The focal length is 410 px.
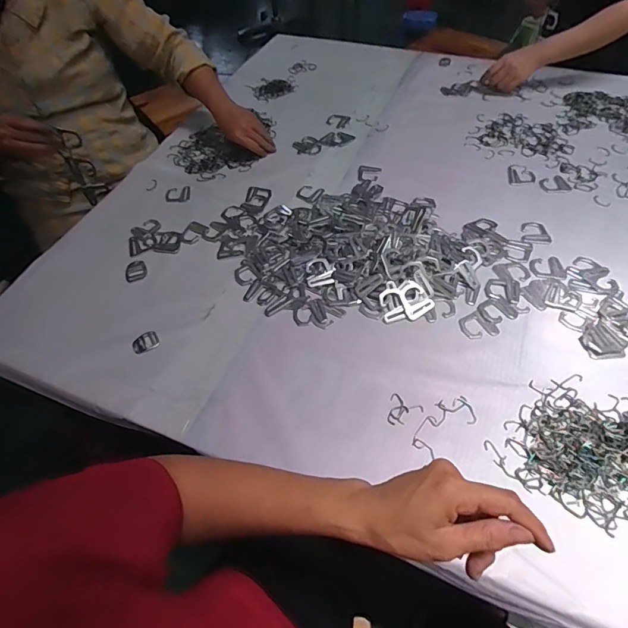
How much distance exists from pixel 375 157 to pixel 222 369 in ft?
1.956

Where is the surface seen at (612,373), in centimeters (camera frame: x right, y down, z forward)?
(41.8, 8.3, 57.9)

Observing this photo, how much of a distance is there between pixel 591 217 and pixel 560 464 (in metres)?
0.498

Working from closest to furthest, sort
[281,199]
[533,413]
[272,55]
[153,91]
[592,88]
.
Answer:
[533,413] < [281,199] < [592,88] < [272,55] < [153,91]

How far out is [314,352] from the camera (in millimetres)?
622

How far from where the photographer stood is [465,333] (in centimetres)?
62.9

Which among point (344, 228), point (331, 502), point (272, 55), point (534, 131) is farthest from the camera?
point (272, 55)

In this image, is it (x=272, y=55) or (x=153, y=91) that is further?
(x=153, y=91)

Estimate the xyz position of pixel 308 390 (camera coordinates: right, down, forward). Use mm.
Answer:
(-8, 108, 586)

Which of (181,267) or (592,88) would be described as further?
(592,88)

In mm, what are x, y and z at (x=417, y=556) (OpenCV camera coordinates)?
(72, 170, 291)

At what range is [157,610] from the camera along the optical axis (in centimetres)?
21.2

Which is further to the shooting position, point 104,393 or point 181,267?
point 181,267

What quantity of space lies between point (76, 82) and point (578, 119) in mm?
1138

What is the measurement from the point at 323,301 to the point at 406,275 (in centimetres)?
14.2

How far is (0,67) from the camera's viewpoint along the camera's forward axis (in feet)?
2.858

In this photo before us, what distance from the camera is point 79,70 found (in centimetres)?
90.9

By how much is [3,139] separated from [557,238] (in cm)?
103.1

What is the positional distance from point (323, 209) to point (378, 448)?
464mm

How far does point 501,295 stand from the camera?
26.21 inches

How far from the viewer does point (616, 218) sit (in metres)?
0.764

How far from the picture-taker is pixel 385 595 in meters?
0.913

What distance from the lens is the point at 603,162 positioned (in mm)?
862
